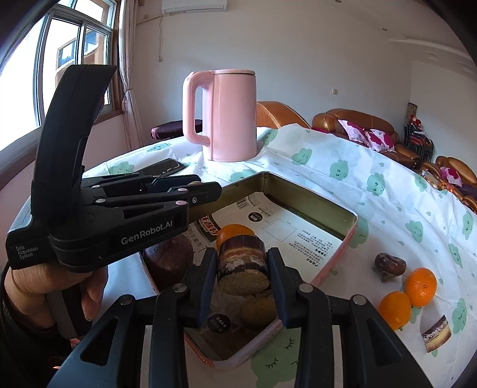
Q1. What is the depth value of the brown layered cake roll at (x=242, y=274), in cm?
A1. 9.9 cm

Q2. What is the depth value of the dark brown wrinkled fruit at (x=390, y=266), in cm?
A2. 14.0 cm

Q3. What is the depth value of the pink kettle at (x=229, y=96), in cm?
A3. 33.6 cm

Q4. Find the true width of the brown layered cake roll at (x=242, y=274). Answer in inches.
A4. 1.2 in

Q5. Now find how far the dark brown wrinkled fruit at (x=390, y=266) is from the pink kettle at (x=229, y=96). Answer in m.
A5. 0.399 m

